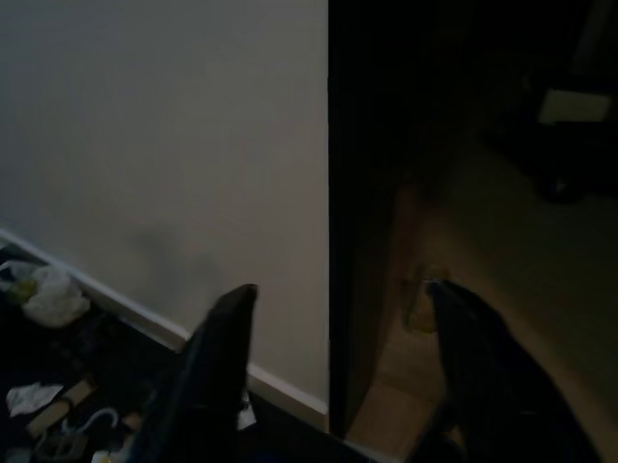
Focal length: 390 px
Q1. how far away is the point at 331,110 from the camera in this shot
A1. 0.332 m

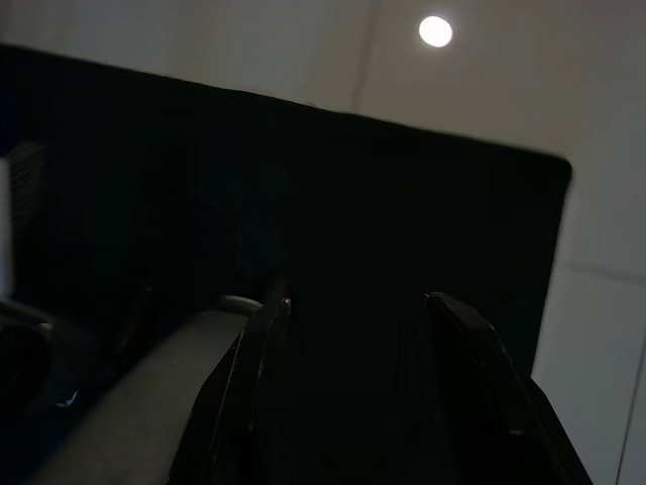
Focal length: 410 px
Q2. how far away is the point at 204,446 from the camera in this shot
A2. 0.067 m

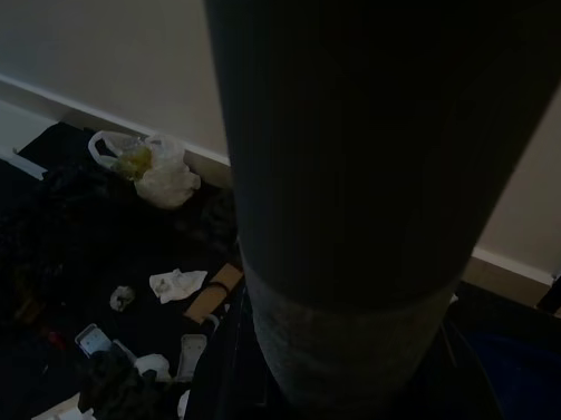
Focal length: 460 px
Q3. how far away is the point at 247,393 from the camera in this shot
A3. 0.062 m

